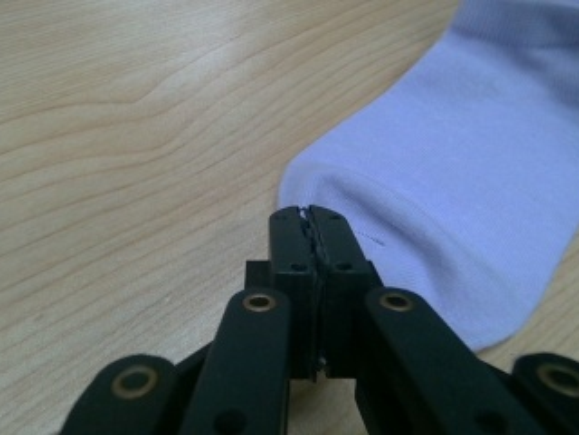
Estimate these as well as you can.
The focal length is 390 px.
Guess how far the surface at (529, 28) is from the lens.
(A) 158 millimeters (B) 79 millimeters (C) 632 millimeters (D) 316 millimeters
A
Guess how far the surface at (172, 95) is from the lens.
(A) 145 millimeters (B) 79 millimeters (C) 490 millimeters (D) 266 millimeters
A
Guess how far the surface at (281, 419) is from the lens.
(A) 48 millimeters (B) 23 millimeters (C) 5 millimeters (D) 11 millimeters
A
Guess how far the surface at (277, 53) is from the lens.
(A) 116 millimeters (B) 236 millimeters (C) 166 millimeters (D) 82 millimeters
C
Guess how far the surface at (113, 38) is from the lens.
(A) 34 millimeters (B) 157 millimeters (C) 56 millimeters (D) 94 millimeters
B
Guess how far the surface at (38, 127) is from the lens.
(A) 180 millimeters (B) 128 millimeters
B
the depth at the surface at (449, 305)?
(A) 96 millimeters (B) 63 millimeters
A
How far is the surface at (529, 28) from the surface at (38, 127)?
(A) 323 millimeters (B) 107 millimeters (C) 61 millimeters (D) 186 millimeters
D
